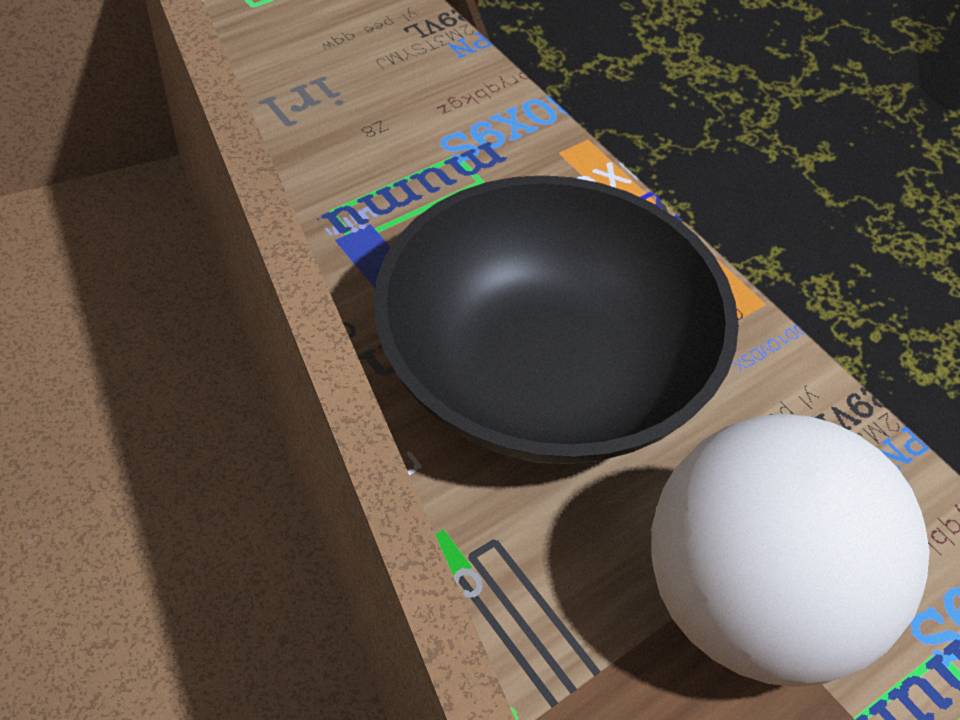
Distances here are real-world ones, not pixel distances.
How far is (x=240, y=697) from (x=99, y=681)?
0.028 metres

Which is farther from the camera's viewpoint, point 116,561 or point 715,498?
point 116,561

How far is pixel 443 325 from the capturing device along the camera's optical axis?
281 millimetres

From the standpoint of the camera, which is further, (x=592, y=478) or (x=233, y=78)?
(x=592, y=478)

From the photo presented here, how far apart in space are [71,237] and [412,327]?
9.8 centimetres

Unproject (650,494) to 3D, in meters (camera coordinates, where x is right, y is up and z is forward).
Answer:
(0.040, -0.031, 0.262)

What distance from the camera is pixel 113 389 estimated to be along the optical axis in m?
0.269

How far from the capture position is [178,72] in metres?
0.251

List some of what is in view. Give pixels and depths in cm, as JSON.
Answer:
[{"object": "ball", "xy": [789, 550], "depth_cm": 19.9}]

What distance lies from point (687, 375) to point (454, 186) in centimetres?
9.4

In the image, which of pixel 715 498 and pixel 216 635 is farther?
pixel 216 635

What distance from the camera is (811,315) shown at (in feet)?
4.643

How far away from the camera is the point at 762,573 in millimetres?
201

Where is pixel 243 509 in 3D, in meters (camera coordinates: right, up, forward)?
(-0.053, -0.033, 0.251)

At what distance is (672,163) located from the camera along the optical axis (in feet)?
5.160

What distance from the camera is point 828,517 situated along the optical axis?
0.200 m

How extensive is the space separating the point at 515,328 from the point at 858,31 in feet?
5.521

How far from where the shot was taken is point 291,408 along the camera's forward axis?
0.227 m
